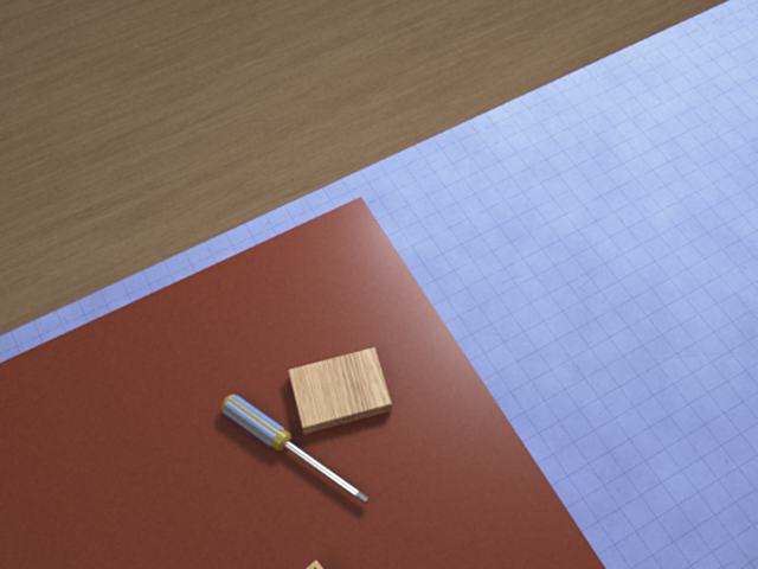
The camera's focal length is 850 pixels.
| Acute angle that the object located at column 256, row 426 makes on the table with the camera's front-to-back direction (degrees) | 54 deg |
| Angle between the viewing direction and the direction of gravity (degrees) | 29 deg |
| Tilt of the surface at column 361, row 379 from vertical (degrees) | 90 deg |
